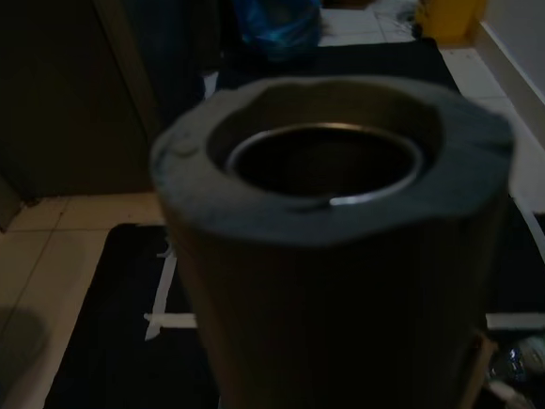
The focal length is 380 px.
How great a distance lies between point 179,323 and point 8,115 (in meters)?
0.67

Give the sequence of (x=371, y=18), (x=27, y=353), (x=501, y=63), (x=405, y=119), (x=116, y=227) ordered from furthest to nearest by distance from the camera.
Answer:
(x=371, y=18) → (x=501, y=63) → (x=116, y=227) → (x=27, y=353) → (x=405, y=119)

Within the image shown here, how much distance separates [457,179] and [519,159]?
131.6 centimetres

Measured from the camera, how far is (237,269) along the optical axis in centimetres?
6.1

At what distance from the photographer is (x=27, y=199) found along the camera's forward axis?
117.1 centimetres

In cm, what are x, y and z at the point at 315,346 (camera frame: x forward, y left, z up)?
(6.8, -0.8, -2.5)

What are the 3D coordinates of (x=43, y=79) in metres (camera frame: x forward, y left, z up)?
(0.871, 0.525, 0.286)

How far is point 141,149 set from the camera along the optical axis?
1.03 m

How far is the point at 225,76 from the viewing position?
1.57 meters

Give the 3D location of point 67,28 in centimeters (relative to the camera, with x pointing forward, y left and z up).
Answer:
(78.5, 42.4, 36.2)

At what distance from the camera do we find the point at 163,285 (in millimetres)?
940

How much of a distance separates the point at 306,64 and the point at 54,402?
4.640ft

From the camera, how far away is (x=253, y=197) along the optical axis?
0.210 ft

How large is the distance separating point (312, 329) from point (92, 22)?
0.90 metres

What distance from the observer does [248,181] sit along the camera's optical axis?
0.09m

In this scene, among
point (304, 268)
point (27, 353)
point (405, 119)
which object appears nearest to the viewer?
point (304, 268)

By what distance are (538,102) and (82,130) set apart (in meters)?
1.36

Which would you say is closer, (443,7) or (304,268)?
(304,268)

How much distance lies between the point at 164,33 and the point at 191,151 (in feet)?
3.42

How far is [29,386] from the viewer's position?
80.3 cm

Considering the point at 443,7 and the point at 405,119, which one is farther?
the point at 443,7

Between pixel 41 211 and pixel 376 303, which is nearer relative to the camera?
pixel 376 303

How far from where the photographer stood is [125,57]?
2.748 ft
